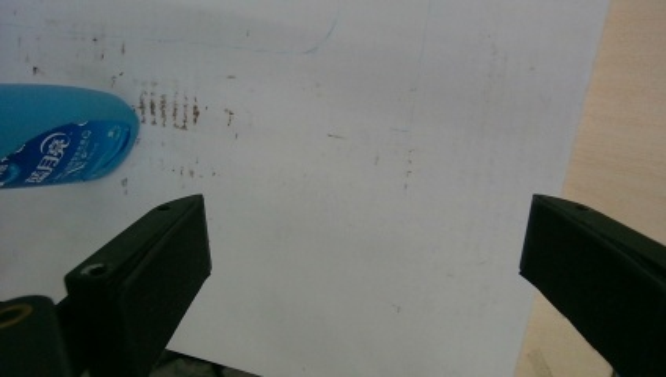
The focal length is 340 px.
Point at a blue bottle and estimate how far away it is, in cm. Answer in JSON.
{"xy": [68, 126], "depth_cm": 25.3}
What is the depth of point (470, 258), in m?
0.279
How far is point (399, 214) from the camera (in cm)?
28.5
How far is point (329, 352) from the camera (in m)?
0.313
